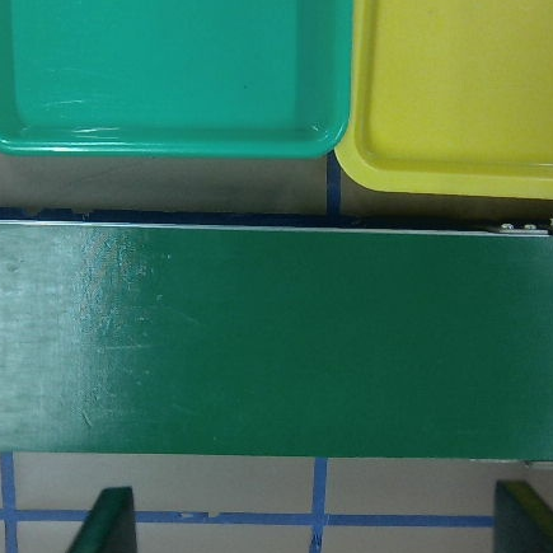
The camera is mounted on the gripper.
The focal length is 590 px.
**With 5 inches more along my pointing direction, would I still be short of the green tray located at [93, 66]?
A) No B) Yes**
B

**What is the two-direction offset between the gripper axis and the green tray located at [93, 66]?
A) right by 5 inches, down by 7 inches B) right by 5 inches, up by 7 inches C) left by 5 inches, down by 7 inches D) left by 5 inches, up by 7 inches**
D

